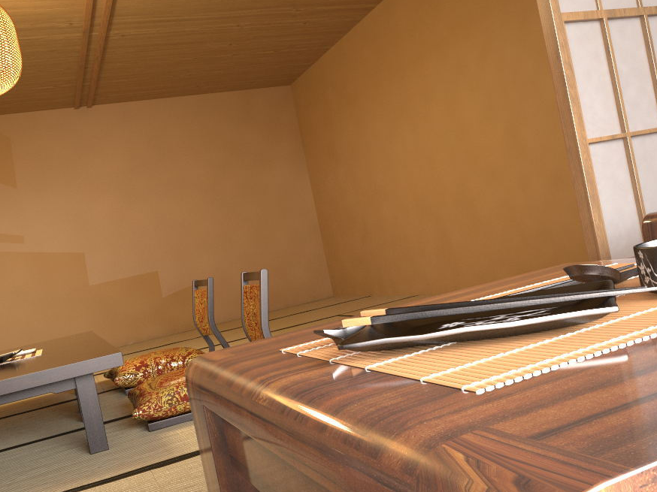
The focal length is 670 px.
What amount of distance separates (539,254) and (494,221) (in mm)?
480

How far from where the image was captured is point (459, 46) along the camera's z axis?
188 inches

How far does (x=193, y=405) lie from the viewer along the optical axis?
66 centimetres

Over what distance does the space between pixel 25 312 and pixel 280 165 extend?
10.2ft

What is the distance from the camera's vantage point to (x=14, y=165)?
6.52m

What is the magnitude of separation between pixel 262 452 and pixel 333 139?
6568 mm

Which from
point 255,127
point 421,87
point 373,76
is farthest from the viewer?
point 255,127

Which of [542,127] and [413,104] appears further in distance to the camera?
[413,104]

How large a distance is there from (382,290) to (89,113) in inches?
138

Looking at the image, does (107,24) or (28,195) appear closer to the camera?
(107,24)

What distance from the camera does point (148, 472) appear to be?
6.77 ft

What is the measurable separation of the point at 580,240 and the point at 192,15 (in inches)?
127

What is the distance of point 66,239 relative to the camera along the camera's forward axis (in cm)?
665

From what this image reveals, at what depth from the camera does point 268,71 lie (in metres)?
6.98

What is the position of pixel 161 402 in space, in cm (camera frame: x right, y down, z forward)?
(-66, 62, 262)

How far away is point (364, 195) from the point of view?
21.4 ft

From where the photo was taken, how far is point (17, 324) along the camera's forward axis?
6.41 meters

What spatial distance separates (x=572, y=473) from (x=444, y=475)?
0.05 meters

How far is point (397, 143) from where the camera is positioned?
5.80 meters

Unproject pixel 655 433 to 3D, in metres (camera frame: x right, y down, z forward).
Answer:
(0.11, 0.06, 0.23)

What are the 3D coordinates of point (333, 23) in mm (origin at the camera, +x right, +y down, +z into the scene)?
(42, -1958, 5903)

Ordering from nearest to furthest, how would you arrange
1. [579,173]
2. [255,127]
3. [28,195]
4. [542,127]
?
[579,173] < [542,127] < [28,195] < [255,127]
